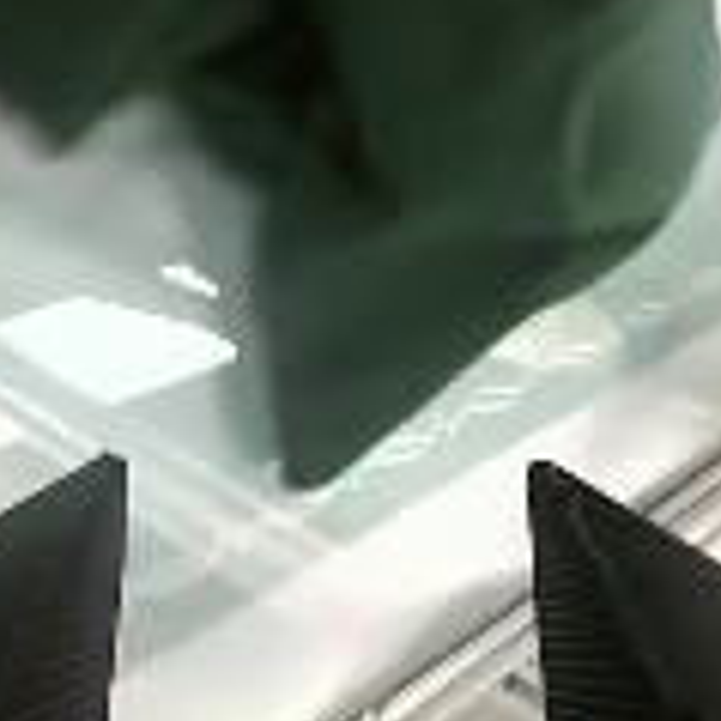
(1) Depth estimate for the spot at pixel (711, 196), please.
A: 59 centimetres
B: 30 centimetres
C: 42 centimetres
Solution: C
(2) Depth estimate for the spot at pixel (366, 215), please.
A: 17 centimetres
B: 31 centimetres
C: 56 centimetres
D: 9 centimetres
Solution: B
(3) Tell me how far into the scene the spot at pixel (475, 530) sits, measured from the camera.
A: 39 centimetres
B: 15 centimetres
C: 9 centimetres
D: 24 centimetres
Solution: A
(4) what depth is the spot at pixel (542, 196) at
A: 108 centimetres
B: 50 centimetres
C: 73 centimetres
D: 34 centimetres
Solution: D
